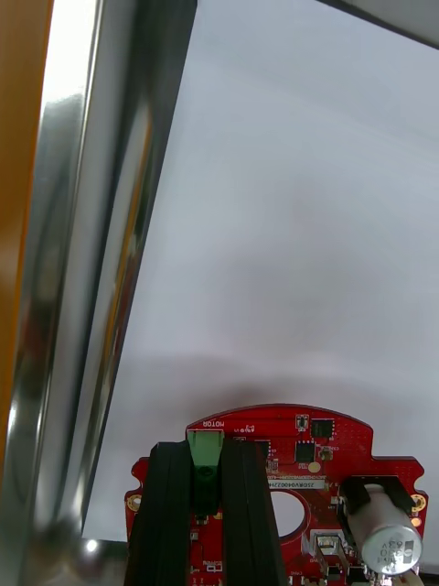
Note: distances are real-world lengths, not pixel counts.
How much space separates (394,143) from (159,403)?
0.401 feet

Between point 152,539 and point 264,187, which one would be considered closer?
point 152,539

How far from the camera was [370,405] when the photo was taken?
0.146m

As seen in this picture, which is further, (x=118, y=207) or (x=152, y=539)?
(x=118, y=207)

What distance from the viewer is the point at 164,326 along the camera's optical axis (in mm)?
129

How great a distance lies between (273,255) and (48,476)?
10.8 cm

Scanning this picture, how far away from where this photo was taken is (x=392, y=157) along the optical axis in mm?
114

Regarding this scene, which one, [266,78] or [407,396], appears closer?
[266,78]

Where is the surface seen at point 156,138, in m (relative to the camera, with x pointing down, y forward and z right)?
(-0.043, 0.105, -0.016)

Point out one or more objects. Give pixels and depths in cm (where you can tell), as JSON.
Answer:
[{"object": "round red circuit board", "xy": [311, 450], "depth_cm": 11.8}, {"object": "green connector", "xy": [206, 444]}]

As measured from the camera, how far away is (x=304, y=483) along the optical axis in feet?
0.392

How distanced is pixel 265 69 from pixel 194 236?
0.053 m

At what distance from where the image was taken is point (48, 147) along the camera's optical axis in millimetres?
82

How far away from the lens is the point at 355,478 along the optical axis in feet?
0.388

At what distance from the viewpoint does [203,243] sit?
4.71 inches

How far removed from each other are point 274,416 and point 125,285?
0.213 feet

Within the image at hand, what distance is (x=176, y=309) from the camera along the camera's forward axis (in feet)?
0.416

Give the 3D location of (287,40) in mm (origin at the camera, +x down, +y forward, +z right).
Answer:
(-69, 100, 22)
